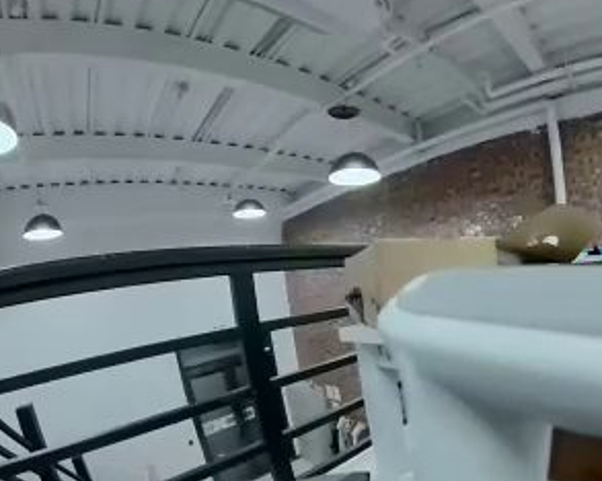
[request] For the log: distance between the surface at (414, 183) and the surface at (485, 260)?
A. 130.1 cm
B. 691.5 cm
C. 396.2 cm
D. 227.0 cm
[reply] C
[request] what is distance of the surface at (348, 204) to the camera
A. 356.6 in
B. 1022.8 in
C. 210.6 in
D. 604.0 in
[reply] C
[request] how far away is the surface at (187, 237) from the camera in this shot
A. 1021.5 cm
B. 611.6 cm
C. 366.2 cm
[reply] B
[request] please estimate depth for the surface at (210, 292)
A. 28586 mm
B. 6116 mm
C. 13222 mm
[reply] B
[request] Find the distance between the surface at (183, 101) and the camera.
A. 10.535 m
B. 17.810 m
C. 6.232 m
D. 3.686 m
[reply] D
